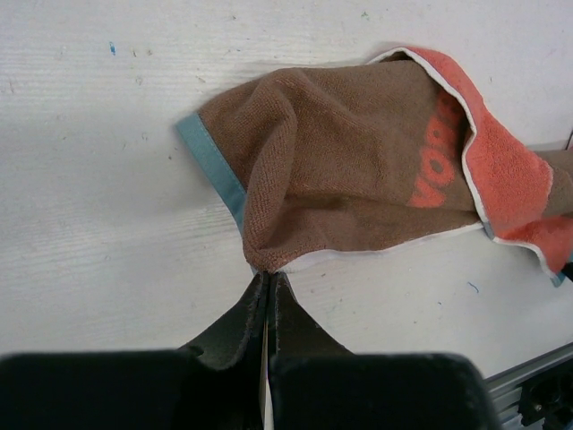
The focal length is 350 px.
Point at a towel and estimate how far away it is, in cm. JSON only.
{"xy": [382, 156], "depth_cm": 24.7}
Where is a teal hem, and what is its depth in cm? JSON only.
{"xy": [198, 139], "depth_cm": 20.5}
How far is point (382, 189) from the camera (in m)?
0.253
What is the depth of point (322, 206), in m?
0.247
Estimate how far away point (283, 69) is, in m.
0.209
